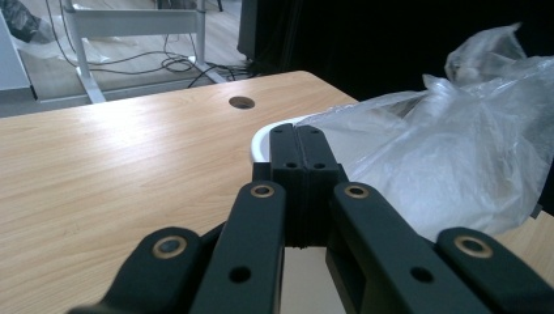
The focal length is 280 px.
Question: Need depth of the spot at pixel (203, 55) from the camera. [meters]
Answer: It's about 2.031 m away.

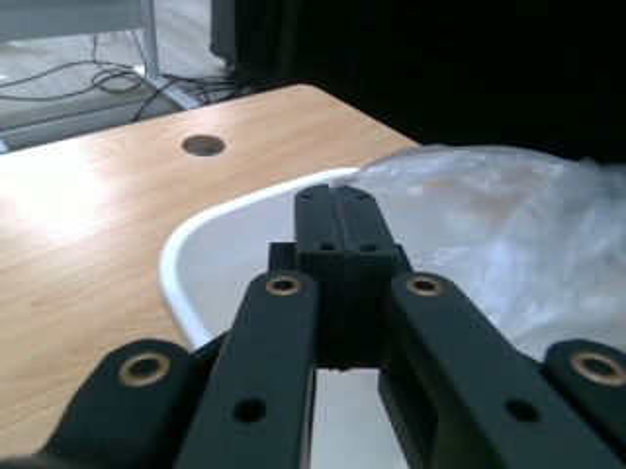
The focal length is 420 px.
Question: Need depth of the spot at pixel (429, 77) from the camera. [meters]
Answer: It's about 1.193 m away.

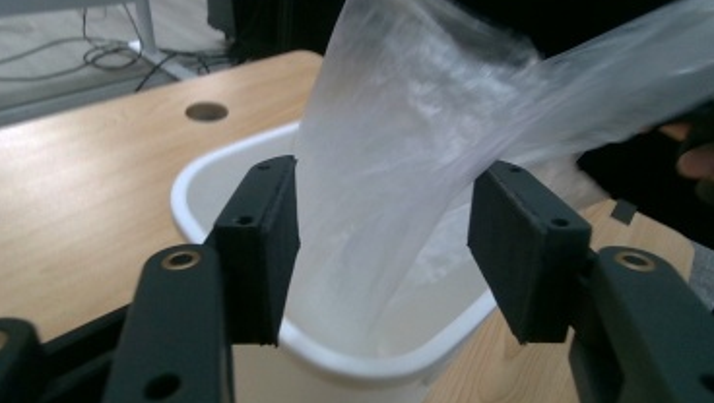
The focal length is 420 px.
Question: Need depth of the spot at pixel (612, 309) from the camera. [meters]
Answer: It's about 0.064 m away.

